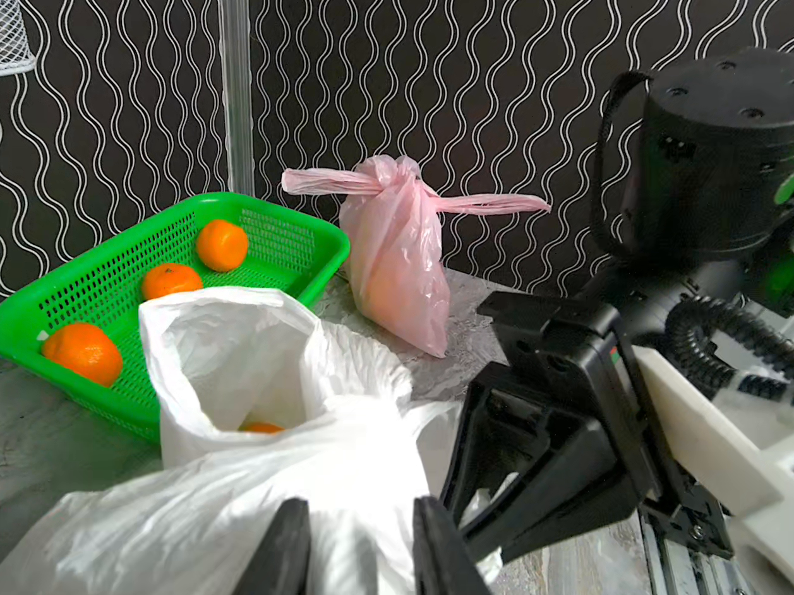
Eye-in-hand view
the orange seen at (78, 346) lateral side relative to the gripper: left
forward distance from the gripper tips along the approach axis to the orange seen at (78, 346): 295 millimeters
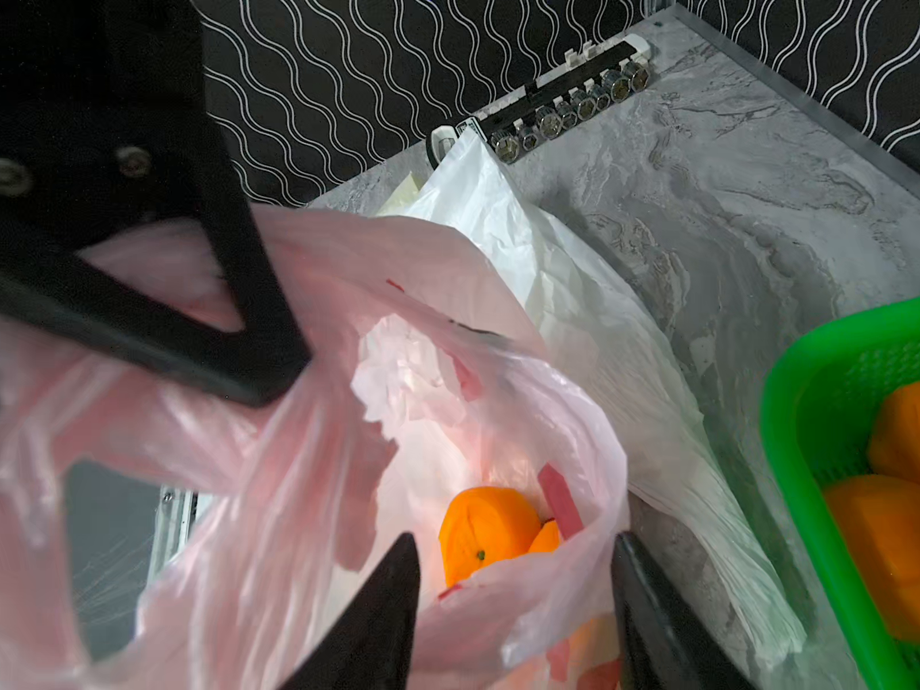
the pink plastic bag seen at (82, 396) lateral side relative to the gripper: left
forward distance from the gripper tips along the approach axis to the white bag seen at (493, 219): 310 millimeters
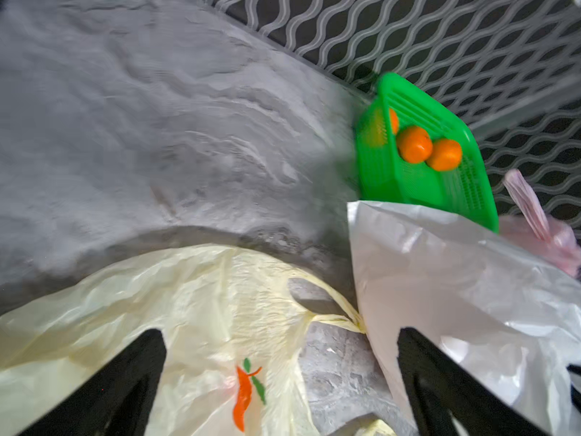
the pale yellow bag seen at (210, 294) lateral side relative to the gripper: left
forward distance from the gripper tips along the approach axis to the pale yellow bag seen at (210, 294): 124 millimeters
